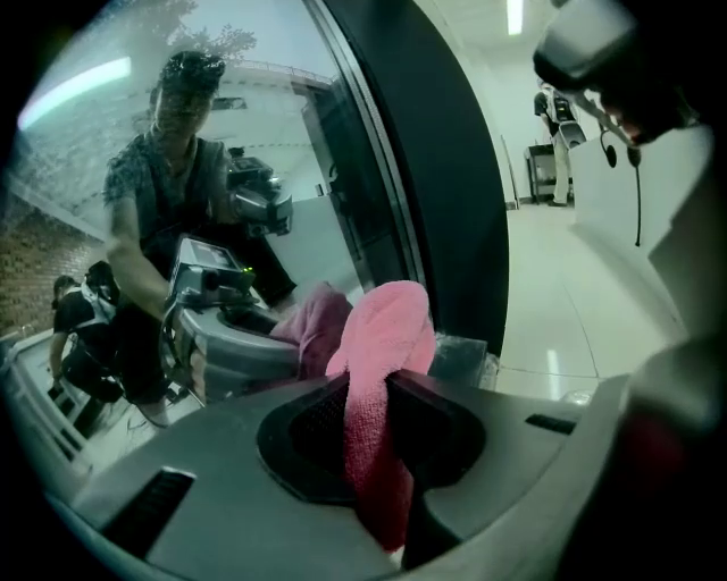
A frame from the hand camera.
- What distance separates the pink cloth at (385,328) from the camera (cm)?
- 10.0 cm.
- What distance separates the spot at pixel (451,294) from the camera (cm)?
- 19.3 cm.
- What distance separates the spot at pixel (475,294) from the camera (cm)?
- 17.5 cm.
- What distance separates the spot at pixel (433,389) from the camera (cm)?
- 6.5 cm.
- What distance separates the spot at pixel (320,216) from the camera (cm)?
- 90.2 cm.
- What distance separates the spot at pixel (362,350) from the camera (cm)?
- 9.5 cm.
